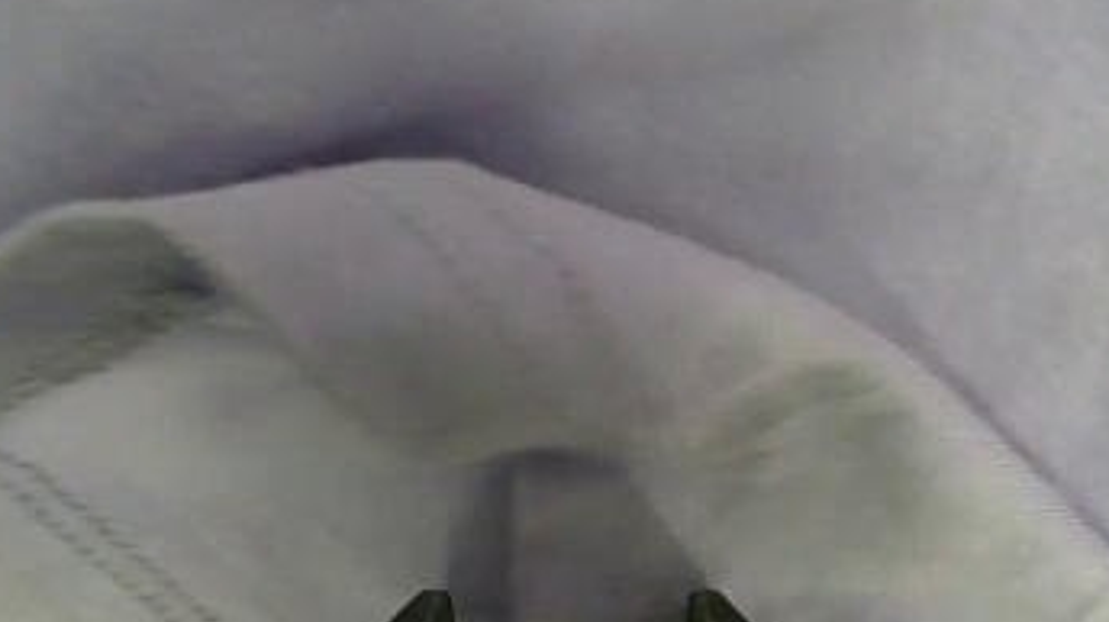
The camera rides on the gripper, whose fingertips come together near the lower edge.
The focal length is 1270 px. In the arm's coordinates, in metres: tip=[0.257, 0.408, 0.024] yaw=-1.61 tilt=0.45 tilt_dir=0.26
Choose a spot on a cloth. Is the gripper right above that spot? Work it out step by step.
Cloth: at (997, 217)
Going straight down, the gripper lands at: (570, 603)
Gap right in the picture ≈ 0.043 m
Gap up in the picture ≈ 0.049 m
Picture right, in the arm's axes = (cos(yaw), sin(yaw)) = (cos(-1.61), sin(-1.61)) = (-0.039, -0.999)
Picture up, in the arm's axes = (-sin(yaw), cos(yaw)) = (0.999, -0.039)
Move = gap right × picture right + gap up × picture up = 0.043 × (-0.039, -0.999) + 0.049 × (0.999, -0.039) = (0.047, -0.045) m
Goal = tip + move = (0.257, 0.408) + (0.047, -0.045) = (0.304, 0.363) m
Distance to move = √(0.047² + (-0.045)²) = 0.065 m
Lined up (within 0.02 m)? 0.065 ≥ 0.02, so no
